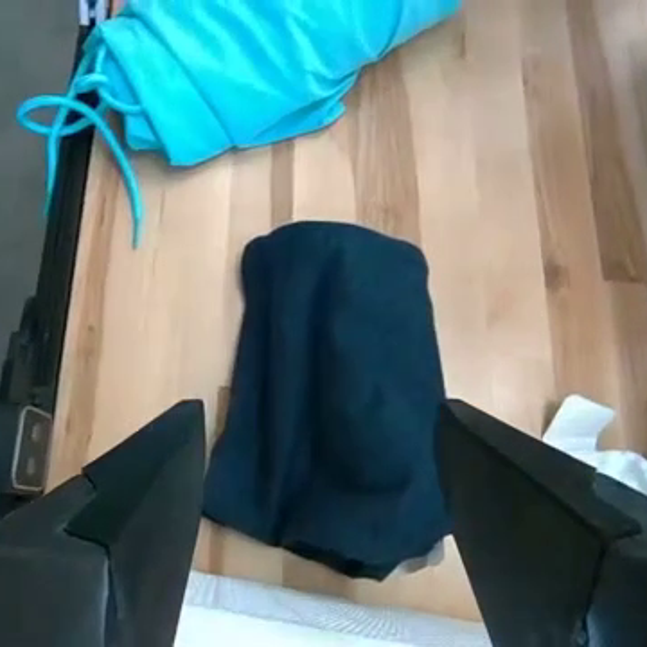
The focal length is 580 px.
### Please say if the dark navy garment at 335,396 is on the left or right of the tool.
right

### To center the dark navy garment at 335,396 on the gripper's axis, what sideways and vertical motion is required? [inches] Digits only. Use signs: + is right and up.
(1.1, -3.6)

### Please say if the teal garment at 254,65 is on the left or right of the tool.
left

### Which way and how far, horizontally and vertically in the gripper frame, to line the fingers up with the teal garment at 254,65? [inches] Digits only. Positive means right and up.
(-0.6, 3.3)

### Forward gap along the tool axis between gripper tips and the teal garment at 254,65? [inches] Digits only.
12.7

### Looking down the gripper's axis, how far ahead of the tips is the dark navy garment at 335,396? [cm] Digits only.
18.6

